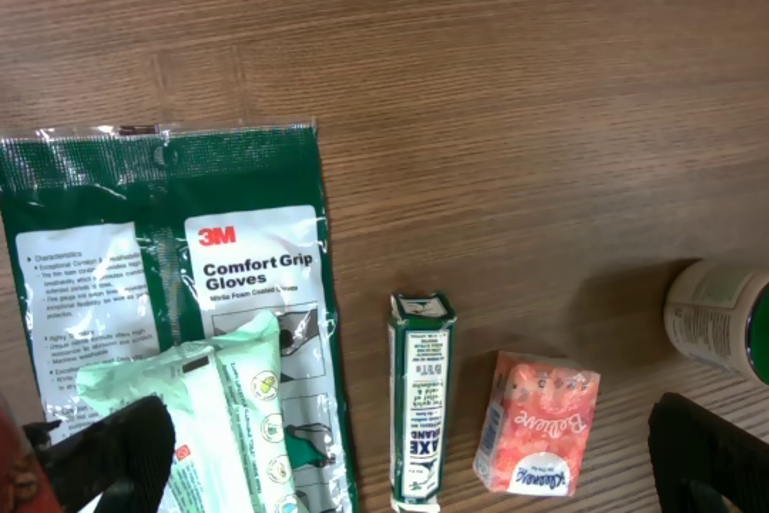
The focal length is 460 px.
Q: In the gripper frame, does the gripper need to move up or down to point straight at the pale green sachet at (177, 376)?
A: Down
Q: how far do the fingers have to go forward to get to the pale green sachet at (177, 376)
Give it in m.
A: 0.077 metres
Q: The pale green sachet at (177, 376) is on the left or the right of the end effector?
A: Left
